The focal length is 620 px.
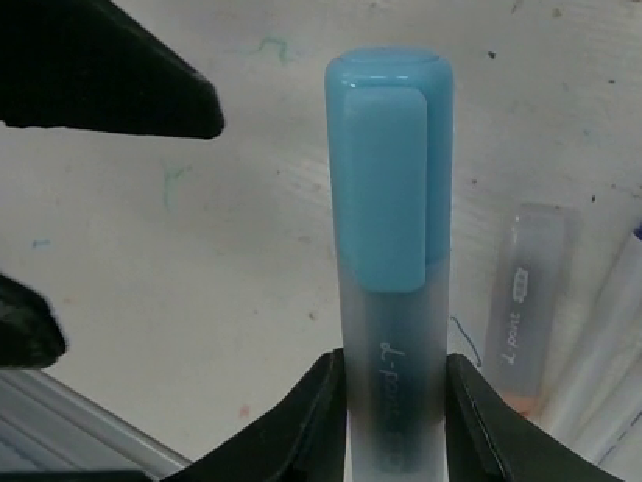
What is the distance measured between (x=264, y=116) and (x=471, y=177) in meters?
0.101

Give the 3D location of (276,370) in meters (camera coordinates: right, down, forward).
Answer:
(-0.021, 0.064, 0.308)

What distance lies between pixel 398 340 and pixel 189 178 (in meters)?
0.208

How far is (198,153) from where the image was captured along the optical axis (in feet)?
1.005

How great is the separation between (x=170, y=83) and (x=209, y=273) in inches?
7.45

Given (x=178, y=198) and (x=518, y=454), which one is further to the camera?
(x=178, y=198)

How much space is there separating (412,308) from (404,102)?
1.67 inches

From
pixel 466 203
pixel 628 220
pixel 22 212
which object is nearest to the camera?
pixel 628 220

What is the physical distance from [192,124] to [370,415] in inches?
3.03

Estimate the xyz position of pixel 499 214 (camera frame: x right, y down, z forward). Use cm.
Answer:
(7.0, -1.0, 23.6)

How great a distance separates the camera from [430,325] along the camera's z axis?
5.02 inches

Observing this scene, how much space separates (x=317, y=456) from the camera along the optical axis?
0.283ft

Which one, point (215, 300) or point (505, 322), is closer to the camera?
point (505, 322)

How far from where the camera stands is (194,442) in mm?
348

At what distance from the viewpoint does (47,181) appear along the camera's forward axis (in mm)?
366

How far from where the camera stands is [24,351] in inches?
3.80

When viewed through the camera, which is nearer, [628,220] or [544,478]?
[544,478]

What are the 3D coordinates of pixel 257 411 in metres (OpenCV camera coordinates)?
(-0.032, 0.087, 0.320)

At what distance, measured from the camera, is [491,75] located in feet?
0.744

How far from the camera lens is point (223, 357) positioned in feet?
1.064

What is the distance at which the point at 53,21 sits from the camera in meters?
0.135

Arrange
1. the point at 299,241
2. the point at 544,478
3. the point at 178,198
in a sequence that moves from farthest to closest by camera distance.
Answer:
the point at 178,198 → the point at 299,241 → the point at 544,478
